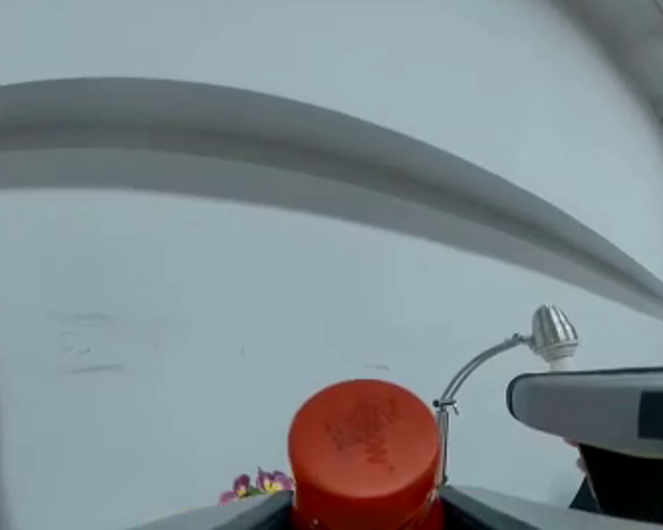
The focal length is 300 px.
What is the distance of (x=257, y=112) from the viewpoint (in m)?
0.62

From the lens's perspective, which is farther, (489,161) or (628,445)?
(489,161)

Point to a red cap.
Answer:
(366, 451)

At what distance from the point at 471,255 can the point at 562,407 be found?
32.77 inches

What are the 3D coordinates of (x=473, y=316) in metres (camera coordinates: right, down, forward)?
(0.422, 0.140, 0.824)

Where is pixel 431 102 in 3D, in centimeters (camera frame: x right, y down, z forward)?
(23.3, -40.8, 70.4)

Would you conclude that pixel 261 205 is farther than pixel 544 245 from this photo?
No

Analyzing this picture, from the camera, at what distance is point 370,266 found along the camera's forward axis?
29.36 inches

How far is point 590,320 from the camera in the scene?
105.4 centimetres

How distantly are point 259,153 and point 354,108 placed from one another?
240 mm

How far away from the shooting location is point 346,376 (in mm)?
672

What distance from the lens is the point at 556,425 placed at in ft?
0.32

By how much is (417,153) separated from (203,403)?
2.452ft

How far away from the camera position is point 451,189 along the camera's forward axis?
2.781 ft

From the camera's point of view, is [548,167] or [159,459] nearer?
[159,459]

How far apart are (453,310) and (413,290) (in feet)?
0.48

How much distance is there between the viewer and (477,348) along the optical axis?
2.650 ft

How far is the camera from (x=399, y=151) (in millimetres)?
713
